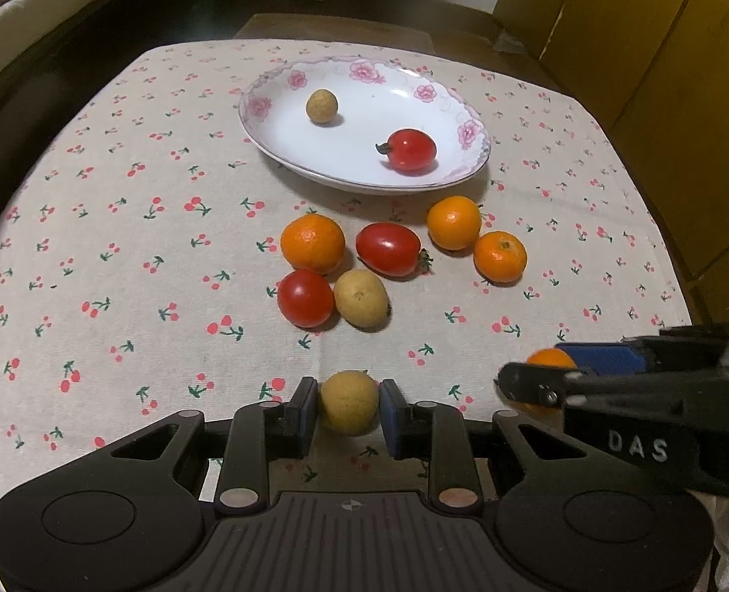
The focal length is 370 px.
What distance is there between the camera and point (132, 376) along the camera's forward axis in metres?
0.158

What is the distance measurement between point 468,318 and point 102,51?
0.551 m

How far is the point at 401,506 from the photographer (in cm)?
5.8

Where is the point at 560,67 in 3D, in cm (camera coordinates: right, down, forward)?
(59.2, -67.7, 83.6)

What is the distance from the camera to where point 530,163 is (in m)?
0.303

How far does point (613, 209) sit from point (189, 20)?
0.954m

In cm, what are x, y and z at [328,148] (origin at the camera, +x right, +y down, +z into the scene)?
(-2.6, -10.8, 25.5)

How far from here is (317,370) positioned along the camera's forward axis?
181mm

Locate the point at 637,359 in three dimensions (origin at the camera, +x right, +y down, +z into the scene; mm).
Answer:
(131, 30, 141)

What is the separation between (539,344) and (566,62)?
1.046m

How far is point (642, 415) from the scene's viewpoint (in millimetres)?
75

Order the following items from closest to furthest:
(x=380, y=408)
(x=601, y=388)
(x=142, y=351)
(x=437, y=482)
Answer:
(x=437, y=482) < (x=601, y=388) < (x=380, y=408) < (x=142, y=351)

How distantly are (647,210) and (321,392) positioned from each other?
0.387 meters

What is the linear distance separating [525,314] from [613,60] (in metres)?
0.894

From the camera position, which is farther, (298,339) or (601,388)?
(298,339)

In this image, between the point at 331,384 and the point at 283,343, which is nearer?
the point at 331,384

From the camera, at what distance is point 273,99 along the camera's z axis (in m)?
0.258

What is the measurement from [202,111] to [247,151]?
77mm

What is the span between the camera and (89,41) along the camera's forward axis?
287 mm

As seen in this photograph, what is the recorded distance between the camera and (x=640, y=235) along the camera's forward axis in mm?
284

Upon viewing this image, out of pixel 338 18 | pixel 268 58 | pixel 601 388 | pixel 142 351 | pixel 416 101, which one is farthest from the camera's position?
pixel 338 18

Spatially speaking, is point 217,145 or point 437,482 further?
point 217,145

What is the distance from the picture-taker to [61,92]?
0.260 metres
